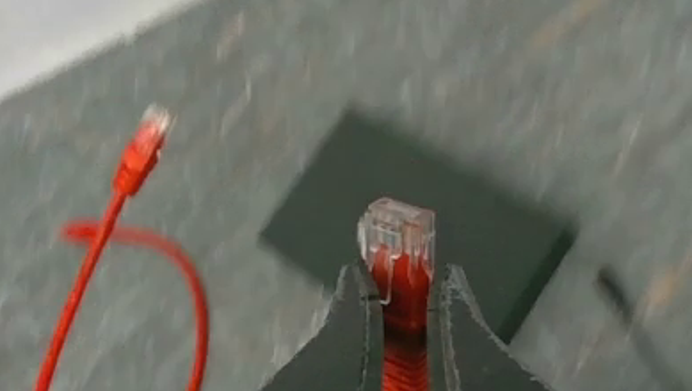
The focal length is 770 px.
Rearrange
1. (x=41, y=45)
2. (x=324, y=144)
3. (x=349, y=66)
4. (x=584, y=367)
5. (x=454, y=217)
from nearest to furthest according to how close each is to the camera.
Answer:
(x=584, y=367)
(x=454, y=217)
(x=324, y=144)
(x=349, y=66)
(x=41, y=45)

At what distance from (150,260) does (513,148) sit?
0.844 ft

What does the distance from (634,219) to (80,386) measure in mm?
365

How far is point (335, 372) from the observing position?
92 mm

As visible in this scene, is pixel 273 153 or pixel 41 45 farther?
pixel 41 45

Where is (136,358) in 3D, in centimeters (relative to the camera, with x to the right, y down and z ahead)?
(-13.3, 10.4, 50.5)

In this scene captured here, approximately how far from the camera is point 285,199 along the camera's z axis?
46.3cm

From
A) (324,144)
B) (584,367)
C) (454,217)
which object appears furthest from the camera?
(324,144)

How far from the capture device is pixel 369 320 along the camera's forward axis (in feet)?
0.362

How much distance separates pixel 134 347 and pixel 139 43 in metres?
0.250

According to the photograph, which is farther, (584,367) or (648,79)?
(648,79)

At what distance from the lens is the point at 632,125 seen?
402 mm

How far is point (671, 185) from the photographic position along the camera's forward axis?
0.380m

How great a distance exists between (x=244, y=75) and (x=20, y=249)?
0.217 m

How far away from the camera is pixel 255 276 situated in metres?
0.485

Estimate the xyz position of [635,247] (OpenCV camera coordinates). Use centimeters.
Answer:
(14.7, 2.7, 37.7)

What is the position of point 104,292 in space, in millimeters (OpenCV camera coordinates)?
(-164, 66, 542)

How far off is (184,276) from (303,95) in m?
0.143

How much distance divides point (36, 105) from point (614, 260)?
1.613 ft

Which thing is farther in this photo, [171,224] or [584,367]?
[171,224]

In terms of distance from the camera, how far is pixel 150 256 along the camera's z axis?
53.4 centimetres

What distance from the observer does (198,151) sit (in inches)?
21.65

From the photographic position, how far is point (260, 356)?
1.511 ft
